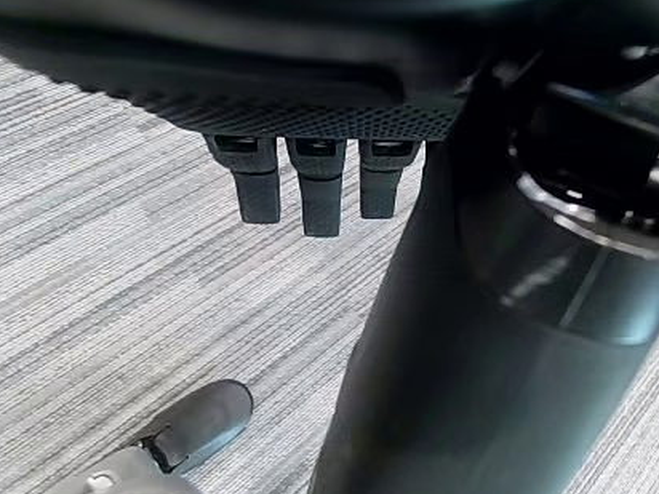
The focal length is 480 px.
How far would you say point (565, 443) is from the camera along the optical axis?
6.7cm

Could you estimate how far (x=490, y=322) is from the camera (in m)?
0.061

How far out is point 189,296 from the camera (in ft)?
1.942

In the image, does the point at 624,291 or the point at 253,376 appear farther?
the point at 253,376

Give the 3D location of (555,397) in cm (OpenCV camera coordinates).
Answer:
(3.0, 2.0, 6.2)

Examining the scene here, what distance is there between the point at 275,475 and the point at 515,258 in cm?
59.1

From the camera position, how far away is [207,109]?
74 mm

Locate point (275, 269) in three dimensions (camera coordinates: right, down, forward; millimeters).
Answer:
(-67, 28, 621)

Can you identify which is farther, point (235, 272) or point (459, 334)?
point (235, 272)

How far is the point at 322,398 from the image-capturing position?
0.607 m

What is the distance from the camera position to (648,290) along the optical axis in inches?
2.14

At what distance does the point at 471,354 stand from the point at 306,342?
0.559 meters

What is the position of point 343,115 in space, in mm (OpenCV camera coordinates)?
(2, -21, 77)

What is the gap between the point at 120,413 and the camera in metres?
0.553

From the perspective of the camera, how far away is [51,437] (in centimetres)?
53.8

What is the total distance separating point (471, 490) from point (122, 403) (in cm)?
55.7

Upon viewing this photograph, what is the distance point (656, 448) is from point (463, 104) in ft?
2.813

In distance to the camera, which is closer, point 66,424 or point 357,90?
point 357,90

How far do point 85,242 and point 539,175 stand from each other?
0.603 m

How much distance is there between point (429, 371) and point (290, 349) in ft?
1.803

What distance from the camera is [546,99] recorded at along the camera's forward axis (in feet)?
0.196
